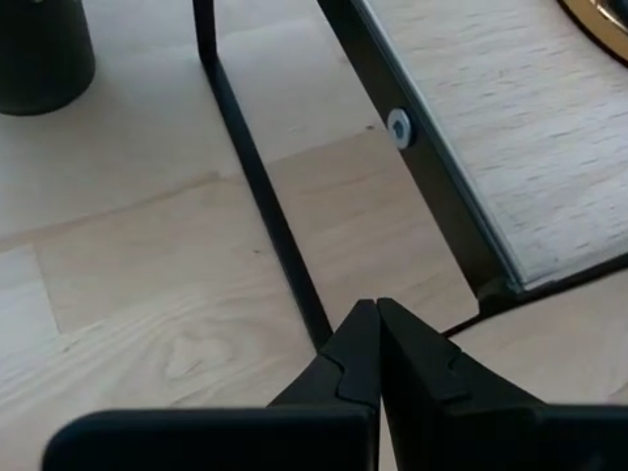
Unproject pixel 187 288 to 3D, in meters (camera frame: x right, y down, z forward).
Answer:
(-0.060, 0.025, 0.205)

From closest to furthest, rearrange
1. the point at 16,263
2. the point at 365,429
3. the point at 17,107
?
the point at 365,429 < the point at 16,263 < the point at 17,107

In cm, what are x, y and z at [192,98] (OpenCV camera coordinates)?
(-6.9, -7.8, 24.5)

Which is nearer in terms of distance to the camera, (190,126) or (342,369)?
(342,369)

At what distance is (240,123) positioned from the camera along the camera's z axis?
0.795ft

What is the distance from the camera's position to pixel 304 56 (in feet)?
0.88

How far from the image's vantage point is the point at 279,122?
24.8cm

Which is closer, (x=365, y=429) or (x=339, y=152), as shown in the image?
(x=365, y=429)

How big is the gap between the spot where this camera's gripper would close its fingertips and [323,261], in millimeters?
112

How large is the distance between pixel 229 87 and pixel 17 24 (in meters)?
0.10

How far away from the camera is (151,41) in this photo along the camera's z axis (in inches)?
10.05

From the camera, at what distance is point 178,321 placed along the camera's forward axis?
19.9 cm

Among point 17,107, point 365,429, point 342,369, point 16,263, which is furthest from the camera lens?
point 17,107

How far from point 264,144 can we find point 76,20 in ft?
0.34

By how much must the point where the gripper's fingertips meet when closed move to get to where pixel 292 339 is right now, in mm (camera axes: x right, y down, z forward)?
(-25, 30, 94)

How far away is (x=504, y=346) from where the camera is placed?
218 mm

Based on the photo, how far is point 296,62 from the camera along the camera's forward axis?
0.874 feet

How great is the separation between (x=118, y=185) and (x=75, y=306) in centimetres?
6.3

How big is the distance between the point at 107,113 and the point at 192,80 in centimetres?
5.0

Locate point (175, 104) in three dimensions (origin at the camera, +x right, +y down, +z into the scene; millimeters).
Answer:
(-78, -74, 242)

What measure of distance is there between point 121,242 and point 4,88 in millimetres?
89

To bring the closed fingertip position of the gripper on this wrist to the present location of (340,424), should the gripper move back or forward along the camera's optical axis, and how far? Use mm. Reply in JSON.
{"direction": "back", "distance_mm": 74}

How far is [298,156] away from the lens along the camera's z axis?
24.1 cm

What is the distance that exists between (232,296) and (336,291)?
5.2 cm

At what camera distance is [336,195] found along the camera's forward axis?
23.6 cm

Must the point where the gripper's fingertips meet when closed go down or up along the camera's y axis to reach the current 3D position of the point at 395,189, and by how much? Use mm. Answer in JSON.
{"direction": "up", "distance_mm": 47}

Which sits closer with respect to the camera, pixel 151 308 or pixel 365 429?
pixel 365 429
